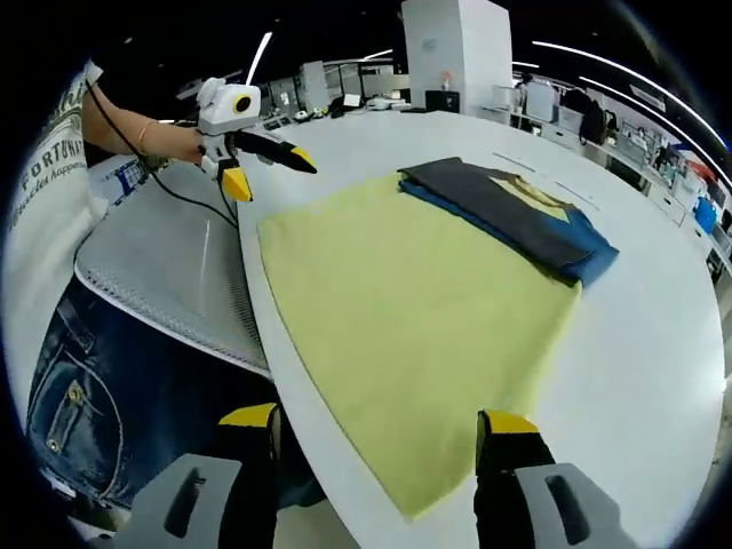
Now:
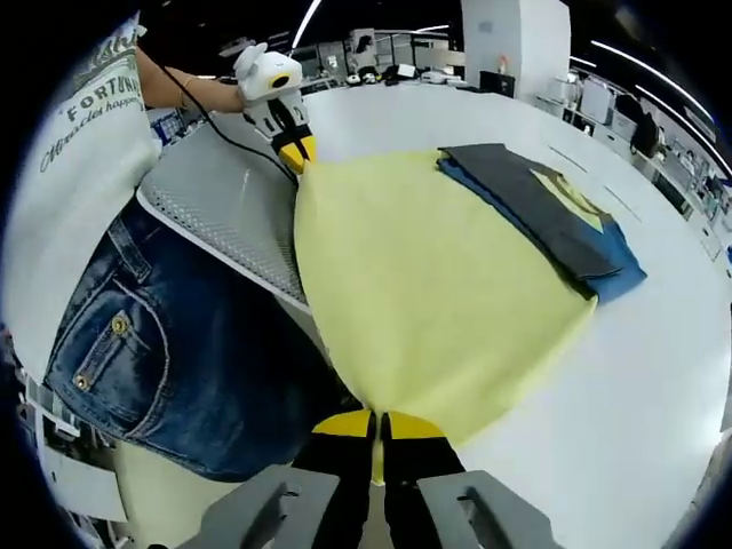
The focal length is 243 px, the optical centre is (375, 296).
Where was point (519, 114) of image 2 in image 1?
[467, 128]
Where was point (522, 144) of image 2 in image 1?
[473, 156]
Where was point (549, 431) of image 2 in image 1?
hidden
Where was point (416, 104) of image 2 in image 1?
[365, 133]
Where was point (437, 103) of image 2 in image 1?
[385, 129]
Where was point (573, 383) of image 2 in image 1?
[553, 404]
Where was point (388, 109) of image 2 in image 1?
[336, 141]
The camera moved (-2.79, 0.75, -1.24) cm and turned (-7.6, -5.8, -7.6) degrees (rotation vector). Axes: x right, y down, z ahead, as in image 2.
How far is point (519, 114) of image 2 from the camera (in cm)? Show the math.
Same point in image 1: (467, 128)
Lens distortion: too large to triangulate
Estimated depth ≈ 56.8 cm
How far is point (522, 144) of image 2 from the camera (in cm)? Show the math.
Same point in image 1: (473, 156)
Lens distortion: too large to triangulate
Estimated depth ≈ 37.3 cm
